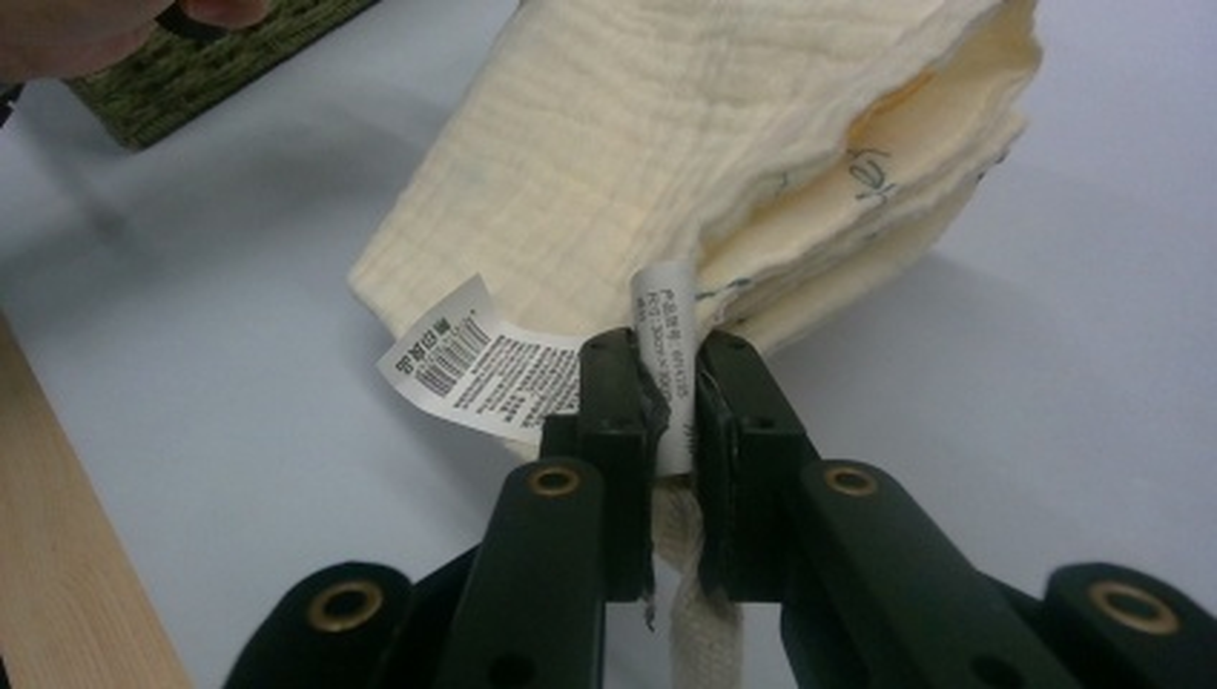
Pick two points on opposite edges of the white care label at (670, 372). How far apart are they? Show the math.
Real span ≈ 3.1 cm
Endpoints: (661, 265), (679, 471)
Span in the image = √((679 − 661)² + (471 − 265)²) = 207 px
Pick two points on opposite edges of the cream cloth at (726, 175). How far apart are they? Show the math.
Real span ≈ 14.7 cm
Endpoints: (417, 175), (983, 175)
Span in the image = 983 − 417 = 566 px
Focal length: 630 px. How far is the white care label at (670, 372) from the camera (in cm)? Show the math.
Depth = focal length × real span ÷ span in the image = 630 × 3.1 ÷ 207 = 9.4 cm
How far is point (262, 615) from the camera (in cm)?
16.9
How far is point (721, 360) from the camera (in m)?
0.094
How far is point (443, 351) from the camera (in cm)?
14.3
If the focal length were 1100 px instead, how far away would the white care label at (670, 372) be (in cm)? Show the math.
Depth = focal length × real span ÷ span in the image = 1100 × 3.1 ÷ 207 = 16.5 cm
